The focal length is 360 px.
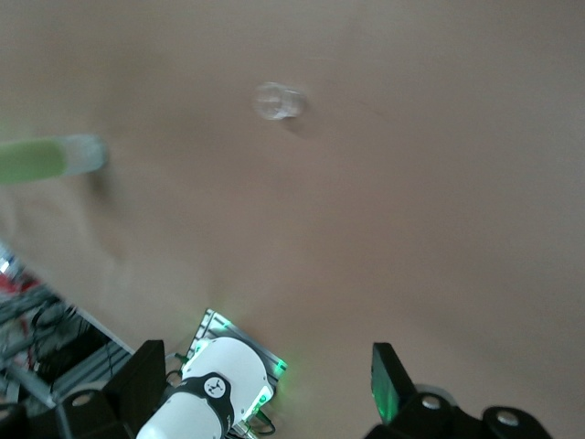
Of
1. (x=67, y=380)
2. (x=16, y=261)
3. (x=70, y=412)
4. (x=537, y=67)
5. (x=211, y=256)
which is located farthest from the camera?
(x=67, y=380)

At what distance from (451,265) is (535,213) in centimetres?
12.7

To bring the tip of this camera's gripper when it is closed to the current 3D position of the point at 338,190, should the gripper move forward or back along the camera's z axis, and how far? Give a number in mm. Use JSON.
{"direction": "forward", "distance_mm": 378}

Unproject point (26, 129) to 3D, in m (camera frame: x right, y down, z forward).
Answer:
(-0.586, -0.200, 0.765)

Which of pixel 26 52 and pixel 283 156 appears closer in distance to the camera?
pixel 283 156

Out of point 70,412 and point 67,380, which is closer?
point 70,412

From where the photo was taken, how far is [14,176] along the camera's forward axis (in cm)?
56.0

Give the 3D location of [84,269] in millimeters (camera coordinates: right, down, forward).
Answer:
(-498, 115, 833)

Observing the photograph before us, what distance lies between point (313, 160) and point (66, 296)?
2.494ft

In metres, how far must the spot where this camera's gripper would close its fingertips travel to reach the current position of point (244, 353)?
0.567

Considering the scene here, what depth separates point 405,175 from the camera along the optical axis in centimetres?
49.8

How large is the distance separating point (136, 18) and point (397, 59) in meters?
0.435

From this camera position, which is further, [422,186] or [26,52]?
[26,52]

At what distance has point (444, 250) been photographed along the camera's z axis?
509 mm

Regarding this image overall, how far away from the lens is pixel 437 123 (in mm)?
463

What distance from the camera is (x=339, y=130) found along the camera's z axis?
0.514 meters

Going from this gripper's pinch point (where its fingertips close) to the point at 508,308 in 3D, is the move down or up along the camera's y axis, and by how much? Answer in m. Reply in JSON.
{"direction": "down", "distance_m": 0.065}

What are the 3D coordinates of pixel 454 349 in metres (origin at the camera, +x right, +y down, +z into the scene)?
(0.250, 0.201, 0.548)

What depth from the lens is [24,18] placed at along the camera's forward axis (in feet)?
2.211

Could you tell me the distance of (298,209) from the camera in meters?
0.577

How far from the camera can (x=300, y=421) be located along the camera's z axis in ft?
2.353

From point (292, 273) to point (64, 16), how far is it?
2.040 ft

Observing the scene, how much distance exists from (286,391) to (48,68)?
0.795 m

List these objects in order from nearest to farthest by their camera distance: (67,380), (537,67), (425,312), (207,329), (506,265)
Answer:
(537,67) → (506,265) → (425,312) → (207,329) → (67,380)

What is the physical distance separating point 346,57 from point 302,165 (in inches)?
6.55

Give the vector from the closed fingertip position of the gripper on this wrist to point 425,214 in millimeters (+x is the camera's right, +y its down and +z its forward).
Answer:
(197, -69, 340)

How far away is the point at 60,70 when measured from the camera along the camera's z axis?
680 mm
